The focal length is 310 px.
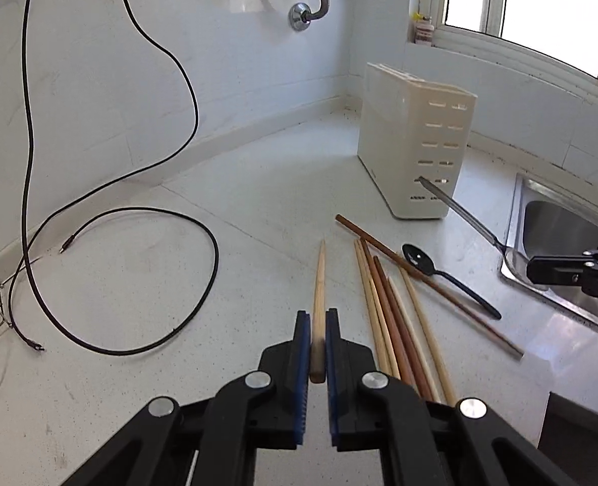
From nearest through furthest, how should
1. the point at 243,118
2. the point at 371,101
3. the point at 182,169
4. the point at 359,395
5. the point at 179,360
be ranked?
the point at 359,395
the point at 179,360
the point at 371,101
the point at 182,169
the point at 243,118

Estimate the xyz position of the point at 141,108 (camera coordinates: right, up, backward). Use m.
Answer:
(-0.232, 0.194, -0.379)

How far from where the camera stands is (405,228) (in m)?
0.366

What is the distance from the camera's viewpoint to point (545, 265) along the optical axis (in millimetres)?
163

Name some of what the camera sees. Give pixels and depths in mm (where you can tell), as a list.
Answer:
- white counter (149, 287): 287 mm
- pale wooden chopstick (319, 292)
- holder (419, 146): 311 mm
- black spoon (447, 274): 298 mm

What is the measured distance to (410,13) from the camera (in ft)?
1.831

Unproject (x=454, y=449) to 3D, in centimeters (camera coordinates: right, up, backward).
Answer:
(3.8, -5.2, -5.8)

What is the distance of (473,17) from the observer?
53.5 centimetres

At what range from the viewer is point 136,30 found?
304 mm

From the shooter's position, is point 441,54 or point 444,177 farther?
point 441,54

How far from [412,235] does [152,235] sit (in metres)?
0.315

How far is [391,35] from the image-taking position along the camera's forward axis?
0.613m

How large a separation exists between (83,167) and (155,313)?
0.814ft

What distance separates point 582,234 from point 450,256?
434 mm

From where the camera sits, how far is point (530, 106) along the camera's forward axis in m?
0.496

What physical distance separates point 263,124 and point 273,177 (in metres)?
0.192

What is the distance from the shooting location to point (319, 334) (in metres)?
0.115

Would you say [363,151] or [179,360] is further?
[363,151]
